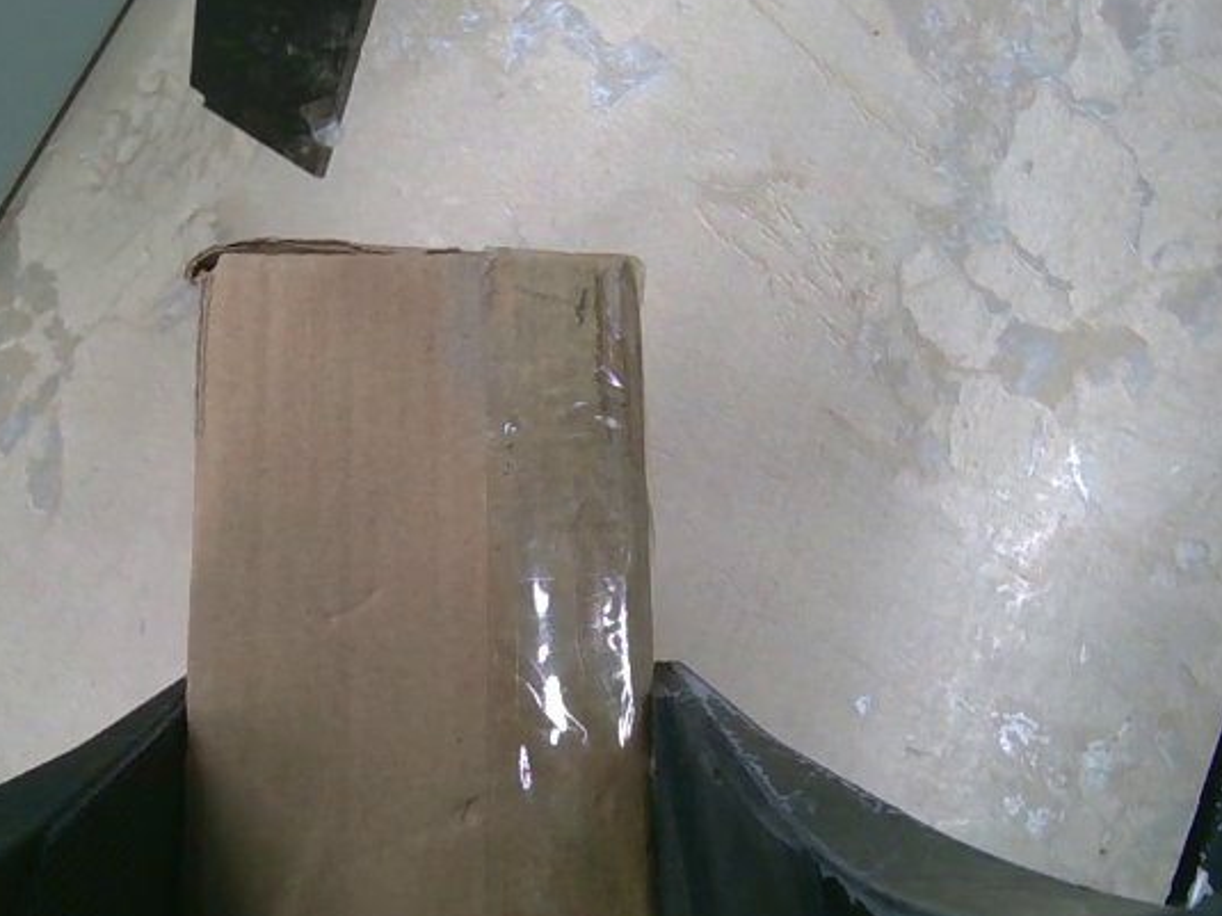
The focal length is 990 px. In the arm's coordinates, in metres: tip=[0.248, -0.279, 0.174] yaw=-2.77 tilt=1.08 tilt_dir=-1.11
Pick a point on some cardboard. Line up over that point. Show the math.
Cardboard: pixel (419, 643)
Where the gripper would land: (444, 681)
Offset right in the image ~ 0.002 m
Offset up in the image ~ 0.003 m
Image right, in the arm's axes = (cos(yaw), sin(yaw)) = (cos(-2.77), sin(-2.77)) = (-0.932, -0.363)
Image up, in the arm's axes = (-sin(yaw), cos(yaw)) = (0.363, -0.932)
Move = offset right * image right + offset up * image up = 0.002 * (-0.932, -0.363) + 0.003 * (0.363, -0.932) = (-0.001, -0.004) m
New position = tip + move = (0.248, -0.279) + (-0.001, -0.004) = (0.247, -0.283) m
Distance to move = sqrt((-0.001)**2 + (-0.004)**2) = 0.004 m
Lined up before the move (within 0.02 m)? 0.004 < 0.02, so yes
